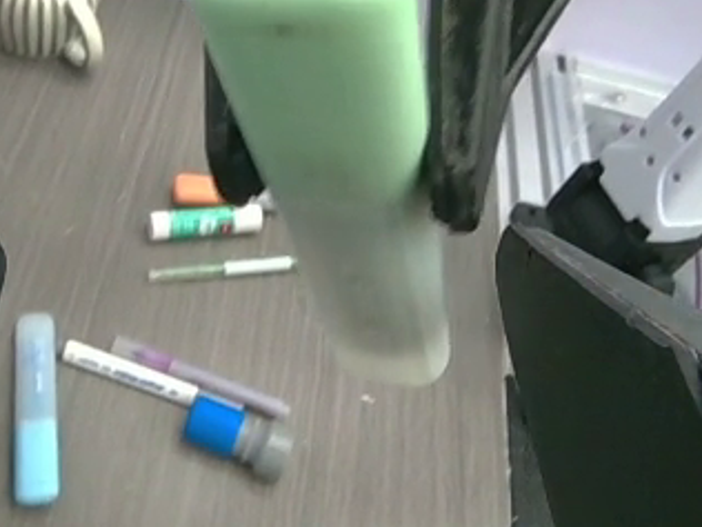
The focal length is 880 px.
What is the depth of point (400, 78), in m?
0.095
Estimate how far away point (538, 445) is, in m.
0.128
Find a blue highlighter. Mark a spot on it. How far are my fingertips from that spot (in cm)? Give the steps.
Where the fingertips would meet: at (244, 242), depth ~ 14.9 cm
Blue highlighter: at (36, 430), depth ~ 49.4 cm
Forward = object depth - fingertip depth = 49.4 - 14.9 = 34.5 cm
Right of the fingertips ~ -12.6 cm
Down from the fingertips ~ 14.9 cm
Distance = sqrt(forward**2 + right**2 + down**2) = sqrt(34.5**2 + (-12.6)**2 + 14.9**2) = 39.6 cm
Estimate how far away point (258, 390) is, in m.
0.558
